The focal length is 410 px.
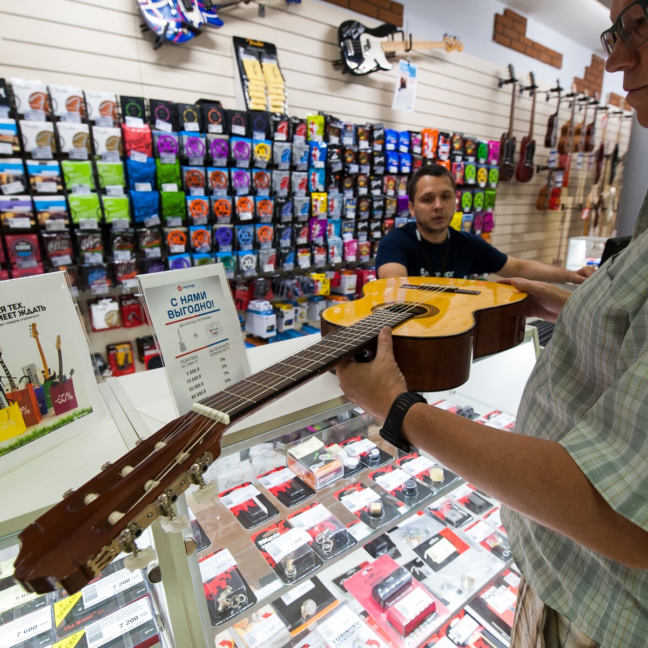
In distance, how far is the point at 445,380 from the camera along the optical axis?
98 cm

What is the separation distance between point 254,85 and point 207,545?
290 centimetres

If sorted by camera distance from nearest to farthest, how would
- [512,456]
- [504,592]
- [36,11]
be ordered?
[512,456] → [504,592] → [36,11]

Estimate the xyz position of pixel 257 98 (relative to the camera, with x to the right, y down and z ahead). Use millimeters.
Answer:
(-468, -1582, 2908)

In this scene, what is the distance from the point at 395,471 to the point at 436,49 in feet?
13.8

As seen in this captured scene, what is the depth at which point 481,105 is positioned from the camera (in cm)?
470

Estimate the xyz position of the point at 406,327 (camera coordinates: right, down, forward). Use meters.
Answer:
(0.20, 0.01, 1.03)

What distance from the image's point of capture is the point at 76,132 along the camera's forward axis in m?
2.27

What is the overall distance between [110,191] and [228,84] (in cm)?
121

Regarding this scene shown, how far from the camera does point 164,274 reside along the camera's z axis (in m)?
0.83

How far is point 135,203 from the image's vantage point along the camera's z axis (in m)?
2.48

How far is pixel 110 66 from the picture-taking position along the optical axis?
251 centimetres

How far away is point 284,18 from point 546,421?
11.5ft

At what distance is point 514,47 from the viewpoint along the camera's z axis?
4.93m

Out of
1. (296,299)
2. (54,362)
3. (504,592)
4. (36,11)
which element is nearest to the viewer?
(54,362)

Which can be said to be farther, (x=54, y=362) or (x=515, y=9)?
(x=515, y=9)

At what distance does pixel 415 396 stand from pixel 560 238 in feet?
22.2

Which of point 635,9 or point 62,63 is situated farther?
point 62,63

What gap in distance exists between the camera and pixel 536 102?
5.43 m

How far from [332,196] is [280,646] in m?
2.92

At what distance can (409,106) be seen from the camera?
366 centimetres

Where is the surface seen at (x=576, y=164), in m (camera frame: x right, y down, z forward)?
(3.65, -2.30, 5.99)
